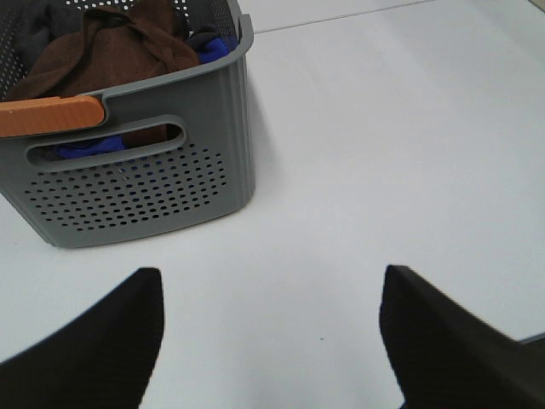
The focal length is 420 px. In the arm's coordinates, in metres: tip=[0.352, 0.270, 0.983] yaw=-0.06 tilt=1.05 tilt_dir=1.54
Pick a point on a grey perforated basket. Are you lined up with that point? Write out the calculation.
Grey perforated basket: at (145, 182)
Where the gripper would land if lowered straight down: below the image
Error right in the image ≈ -0.116 m
Error up in the image ≈ 0.187 m
Image right, in the arm's axes = (cos(yaw), sin(yaw)) = (cos(-0.06), sin(-0.06)) = (0.998, -0.060)
Image up, in the arm's axes = (-sin(yaw), cos(yaw)) = (0.060, 0.998)
Move = error right * image right + error up * image up = -0.116 * (0.998, -0.060) + 0.187 * (0.060, 0.998) = (-0.105, 0.194) m
Goal = tip + move = (0.352, 0.270) + (-0.105, 0.194) = (0.247, 0.464) m
Distance to move = sqrt((-0.105)^2 + 0.194^2) = 0.221 m
Lined up (within 0.02 m)? 0.221 >= 0.02, so no
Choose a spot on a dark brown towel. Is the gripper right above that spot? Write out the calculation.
Dark brown towel: at (110, 48)
Where the gripper would land if lowered straight down: below the image
Error right in the image ≈ -0.182 m
Error up in the image ≈ 0.368 m
Image right, in the arm's axes = (cos(yaw), sin(yaw)) = (cos(-0.06), sin(-0.06)) = (0.998, -0.060)
Image up, in the arm's axes = (-sin(yaw), cos(yaw)) = (0.060, 0.998)
Move = error right * image right + error up * image up = -0.182 * (0.998, -0.060) + 0.368 * (0.060, 0.998) = (-0.160, 0.378) m
Goal = tip + move = (0.352, 0.270) + (-0.160, 0.378) = (0.192, 0.648) m
Distance to move = sqrt((-0.160)^2 + 0.378^2) = 0.410 m
Lined up (within 0.02 m)? 0.410 >= 0.02, so no
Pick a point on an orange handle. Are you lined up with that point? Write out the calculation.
Orange handle: at (51, 116)
Where the gripper would land if lowered straight down: below the image
Error right in the image ≈ -0.152 m
Error up in the image ≈ 0.169 m
Image right, in the arm's axes = (cos(yaw), sin(yaw)) = (cos(-0.06), sin(-0.06)) = (0.998, -0.060)
Image up, in the arm's axes = (-sin(yaw), cos(yaw)) = (0.060, 0.998)
Move = error right * image right + error up * image up = -0.152 * (0.998, -0.060) + 0.169 * (0.060, 0.998) = (-0.142, 0.178) m
Goal = tip + move = (0.352, 0.270) + (-0.142, 0.178) = (0.210, 0.448) m
Distance to move = sqrt((-0.142)^2 + 0.178^2) = 0.228 m
Lined up (within 0.02 m)? 0.228 >= 0.02, so no
